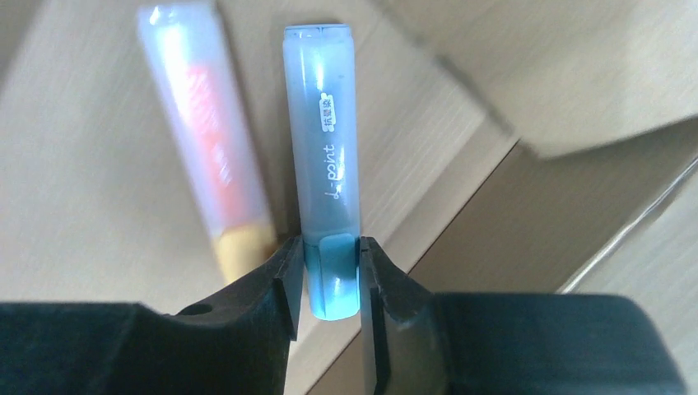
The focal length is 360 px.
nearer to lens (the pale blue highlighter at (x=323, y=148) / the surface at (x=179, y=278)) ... The pale blue highlighter at (x=323, y=148)
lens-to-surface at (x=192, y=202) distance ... 137 millimeters
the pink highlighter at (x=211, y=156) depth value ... 120 millimeters
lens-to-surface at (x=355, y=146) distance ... 128 millimeters
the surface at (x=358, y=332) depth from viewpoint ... 183 millimeters
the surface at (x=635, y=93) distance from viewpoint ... 106 millimeters
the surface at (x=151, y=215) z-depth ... 137 millimeters
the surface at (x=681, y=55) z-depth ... 94 millimeters
